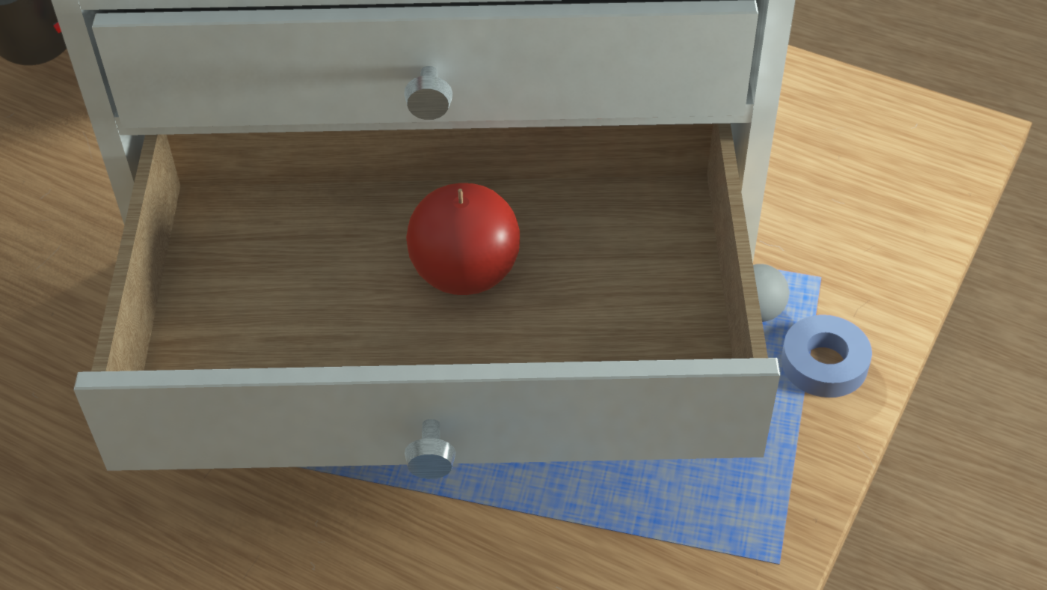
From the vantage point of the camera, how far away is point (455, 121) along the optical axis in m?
0.89

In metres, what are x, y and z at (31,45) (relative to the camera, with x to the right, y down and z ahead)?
(-0.439, -0.222, 1.282)

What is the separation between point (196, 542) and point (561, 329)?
1.108 feet

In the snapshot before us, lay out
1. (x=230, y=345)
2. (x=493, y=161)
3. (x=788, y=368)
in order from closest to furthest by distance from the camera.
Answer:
(x=230, y=345) → (x=493, y=161) → (x=788, y=368)

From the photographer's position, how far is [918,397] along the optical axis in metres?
2.19

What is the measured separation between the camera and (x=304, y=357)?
2.867 ft

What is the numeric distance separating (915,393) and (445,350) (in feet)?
4.84

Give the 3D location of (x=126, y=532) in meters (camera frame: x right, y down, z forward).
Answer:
(-0.287, 0.172, 1.041)

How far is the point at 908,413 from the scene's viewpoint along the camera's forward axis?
2.17 m

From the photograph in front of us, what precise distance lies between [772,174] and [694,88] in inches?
17.20

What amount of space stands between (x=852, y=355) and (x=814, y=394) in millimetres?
43

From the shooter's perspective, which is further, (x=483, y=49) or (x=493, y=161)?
(x=493, y=161)

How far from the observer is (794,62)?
53.93 inches

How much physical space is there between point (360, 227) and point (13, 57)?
0.53 metres

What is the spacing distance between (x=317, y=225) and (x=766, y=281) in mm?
376

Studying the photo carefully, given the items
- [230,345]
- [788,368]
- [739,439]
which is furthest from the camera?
[788,368]

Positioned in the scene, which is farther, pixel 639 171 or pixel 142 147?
pixel 639 171

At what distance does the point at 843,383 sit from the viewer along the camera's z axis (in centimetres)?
109.8

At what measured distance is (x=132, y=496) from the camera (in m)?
1.06

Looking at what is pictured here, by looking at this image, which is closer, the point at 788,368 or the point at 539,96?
the point at 539,96

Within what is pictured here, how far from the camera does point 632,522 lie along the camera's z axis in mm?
1040

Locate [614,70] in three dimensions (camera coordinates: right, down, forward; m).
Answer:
(0.053, -0.131, 0.840)

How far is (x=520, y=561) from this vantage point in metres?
1.02
